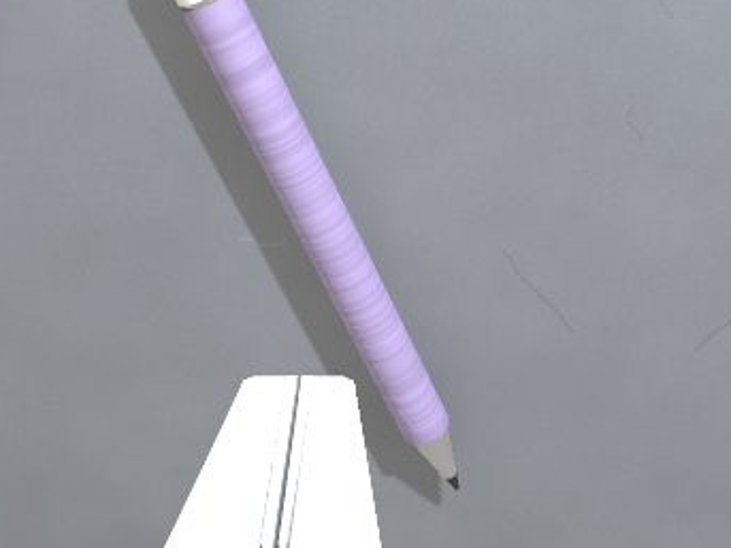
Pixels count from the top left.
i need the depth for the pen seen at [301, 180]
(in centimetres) 18.7
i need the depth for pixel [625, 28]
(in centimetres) 18.0
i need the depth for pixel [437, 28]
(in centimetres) 18.1
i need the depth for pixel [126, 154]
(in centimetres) 19.7
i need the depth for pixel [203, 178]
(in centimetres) 19.9
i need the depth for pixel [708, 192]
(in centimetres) 19.6
